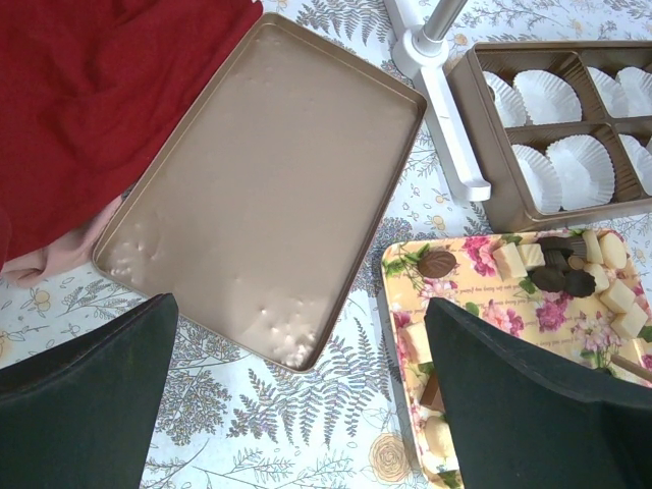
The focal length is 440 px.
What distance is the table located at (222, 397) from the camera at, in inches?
13.5 in.
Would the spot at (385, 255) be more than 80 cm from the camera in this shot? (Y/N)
N
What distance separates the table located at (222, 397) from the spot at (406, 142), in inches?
approx 12.3 in
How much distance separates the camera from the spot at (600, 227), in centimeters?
I'd say 48.5 cm.
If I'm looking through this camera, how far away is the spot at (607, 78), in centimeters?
56.7 cm, roughly.
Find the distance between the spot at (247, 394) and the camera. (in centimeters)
The camera is 34.8 cm from the spot at (247, 394).
